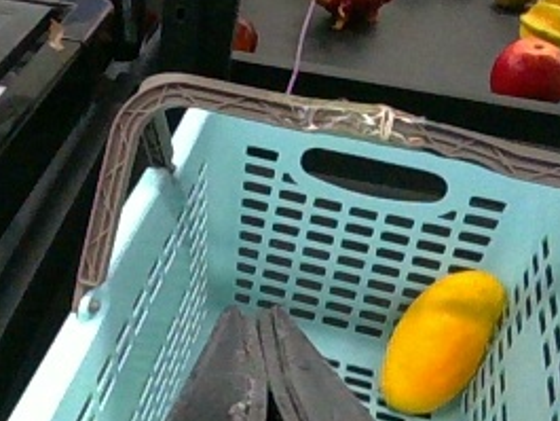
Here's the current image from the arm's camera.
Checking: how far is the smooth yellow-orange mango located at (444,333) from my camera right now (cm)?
61.4 cm.
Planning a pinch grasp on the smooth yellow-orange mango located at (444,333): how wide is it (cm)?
6.6 cm.
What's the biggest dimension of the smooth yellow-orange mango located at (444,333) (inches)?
4.6 in.
